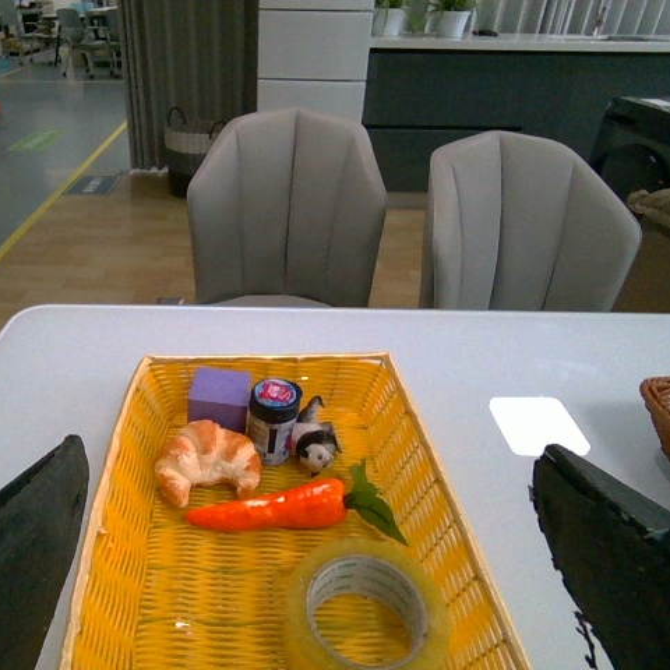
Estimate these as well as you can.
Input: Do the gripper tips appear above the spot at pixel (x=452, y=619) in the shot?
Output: yes
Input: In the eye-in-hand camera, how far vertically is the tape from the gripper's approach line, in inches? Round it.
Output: 11 in down
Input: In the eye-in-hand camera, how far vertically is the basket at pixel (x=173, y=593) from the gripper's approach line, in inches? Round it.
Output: 12 in down
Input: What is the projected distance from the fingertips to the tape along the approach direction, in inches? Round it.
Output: about 8 in
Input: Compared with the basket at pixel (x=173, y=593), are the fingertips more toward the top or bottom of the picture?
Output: top
